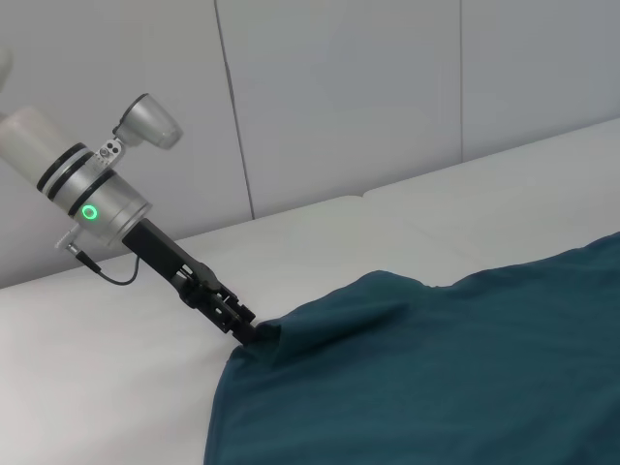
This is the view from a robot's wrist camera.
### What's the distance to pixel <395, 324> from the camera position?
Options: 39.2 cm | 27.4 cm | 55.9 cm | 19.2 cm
55.9 cm

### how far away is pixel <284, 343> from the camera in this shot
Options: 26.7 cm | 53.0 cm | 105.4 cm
53.0 cm

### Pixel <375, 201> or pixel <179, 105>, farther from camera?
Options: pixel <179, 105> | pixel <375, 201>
pixel <375, 201>

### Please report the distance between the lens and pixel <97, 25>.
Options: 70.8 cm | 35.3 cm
70.8 cm

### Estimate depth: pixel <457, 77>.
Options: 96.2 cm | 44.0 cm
96.2 cm

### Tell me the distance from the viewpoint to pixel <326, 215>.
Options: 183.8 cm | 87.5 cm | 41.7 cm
87.5 cm

